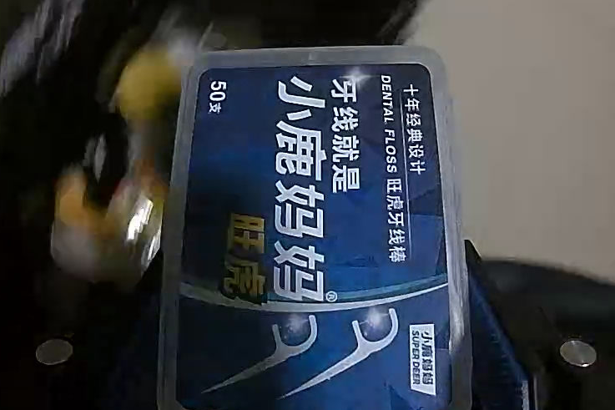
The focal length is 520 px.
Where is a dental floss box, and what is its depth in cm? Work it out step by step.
Position in the image: (315, 246)
Endpoints: (162, 250), (463, 239)
Span in pixels = sqrt((463 - 162)^2 + (250 - 239)^2) = 301 px
Physical span ≈ 6.1 cm
Distance from the camera = focal length * physical span / span in pixels = 520 * 6.1 / 301 = 10.5 cm
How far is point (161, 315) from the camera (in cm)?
9.6
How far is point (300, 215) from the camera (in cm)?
10.4
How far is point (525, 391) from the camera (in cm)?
7.4
